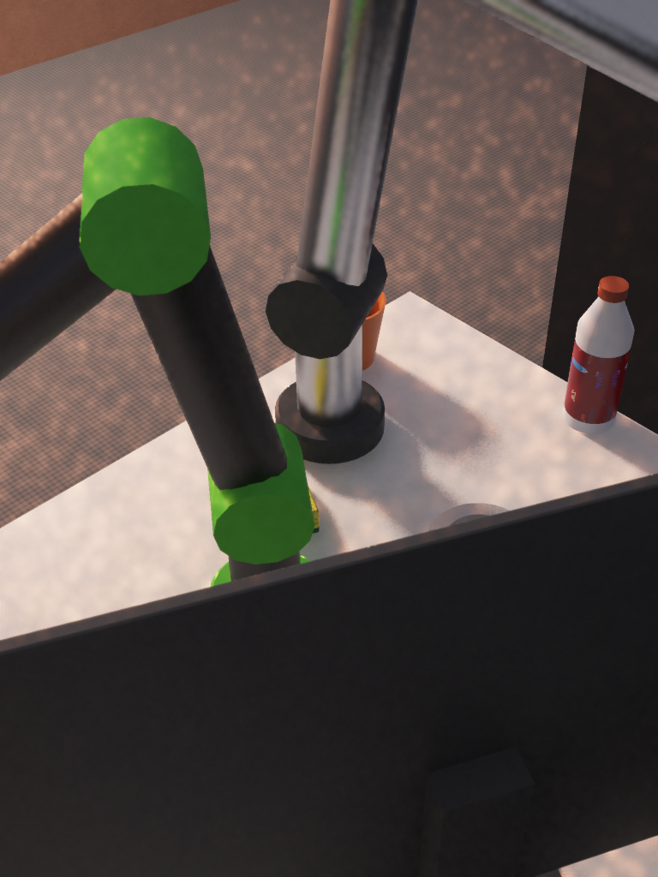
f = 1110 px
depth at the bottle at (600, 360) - 1.17 m
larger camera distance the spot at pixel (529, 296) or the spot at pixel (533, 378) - the spot at pixel (529, 296)
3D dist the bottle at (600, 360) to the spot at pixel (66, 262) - 0.63 m
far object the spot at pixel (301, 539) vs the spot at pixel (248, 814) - the spot at pixel (301, 539)
